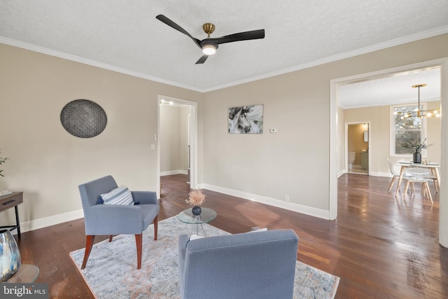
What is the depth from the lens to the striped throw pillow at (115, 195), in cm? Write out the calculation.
Edges: (100, 196), (132, 196)
Actual span across the view ≈ 39.1 cm
Span in the image = 132 − 100 = 32 px
Focal length ≈ 190 px
Distance = focal length × actual span / span in the image = 190 × 39.1 / 32 = 232.2 cm
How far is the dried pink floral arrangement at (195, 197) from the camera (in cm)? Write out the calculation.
Edges: (185, 200), (205, 200)
Actual span across the view ≈ 22.9 cm
Span in the image = 205 − 185 = 20 px
Distance = focal length × actual span / span in the image = 190 × 22.9 / 20 = 217.6 cm
